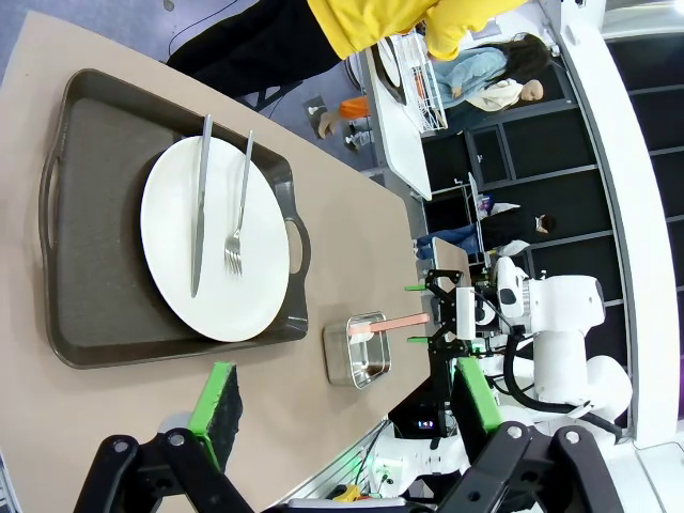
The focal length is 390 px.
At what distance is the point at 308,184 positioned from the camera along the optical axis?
708 millimetres

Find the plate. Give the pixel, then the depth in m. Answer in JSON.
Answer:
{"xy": [267, 246], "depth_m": 0.538}

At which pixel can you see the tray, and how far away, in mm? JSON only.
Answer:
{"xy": [96, 214], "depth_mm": 324}

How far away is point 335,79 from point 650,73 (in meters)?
3.38

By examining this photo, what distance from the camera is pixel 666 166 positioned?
282.6 cm

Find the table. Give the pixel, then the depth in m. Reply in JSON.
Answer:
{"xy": [107, 426], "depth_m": 0.292}

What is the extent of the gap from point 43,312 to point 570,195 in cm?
424.2

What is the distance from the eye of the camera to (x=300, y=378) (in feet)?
1.92

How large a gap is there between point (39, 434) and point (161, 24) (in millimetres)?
1696

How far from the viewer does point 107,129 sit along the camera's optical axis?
342 mm

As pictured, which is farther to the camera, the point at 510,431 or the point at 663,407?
the point at 663,407

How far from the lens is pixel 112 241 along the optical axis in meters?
0.34

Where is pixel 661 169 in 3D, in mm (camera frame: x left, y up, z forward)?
(-3212, 933, 2862)

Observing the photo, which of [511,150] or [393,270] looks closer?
[393,270]

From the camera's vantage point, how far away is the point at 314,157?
751 mm

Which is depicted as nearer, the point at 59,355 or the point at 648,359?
the point at 59,355

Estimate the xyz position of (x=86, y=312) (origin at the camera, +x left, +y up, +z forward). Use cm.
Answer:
(23.3, -4.6, 30.0)

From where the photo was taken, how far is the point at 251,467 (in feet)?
1.47

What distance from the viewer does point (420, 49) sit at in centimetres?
170.4

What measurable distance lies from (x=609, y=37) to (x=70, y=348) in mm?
4796
